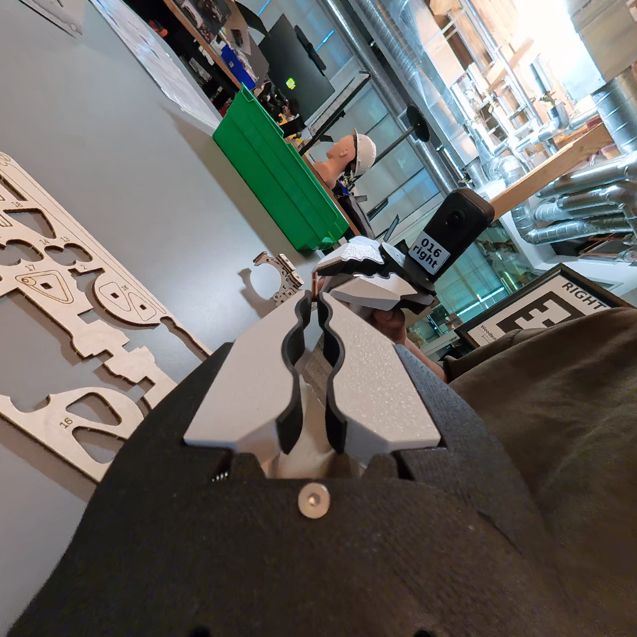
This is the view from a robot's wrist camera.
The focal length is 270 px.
### Estimate how far from the lens the surface at (356, 161) is. [cm] Number only.
165.9

### Estimate how far from the lens the surface at (15, 571) is. [cm] Number only.
7.5

### Estimate how far from the lens the surface at (517, 252) is. [cm] Number only.
479.3

